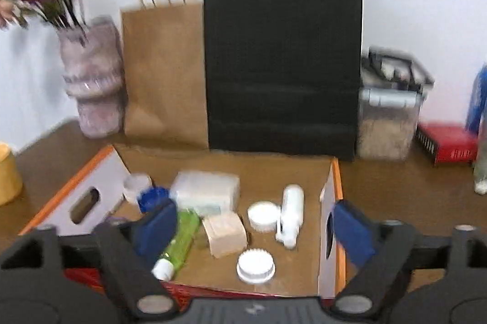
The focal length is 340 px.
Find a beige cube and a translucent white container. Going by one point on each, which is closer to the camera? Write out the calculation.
Beige cube: at (226, 234), depth ≈ 36.2 cm
Translucent white container: at (206, 191), depth ≈ 43.2 cm
Compare the depths: 36.2 < 43.2
Closer: beige cube
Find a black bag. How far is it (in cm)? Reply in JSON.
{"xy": [283, 57], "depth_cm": 52.1}
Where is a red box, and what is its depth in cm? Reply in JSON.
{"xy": [447, 148], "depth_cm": 51.8}
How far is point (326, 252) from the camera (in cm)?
33.6
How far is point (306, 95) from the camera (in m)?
0.535
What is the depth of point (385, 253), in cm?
7.5
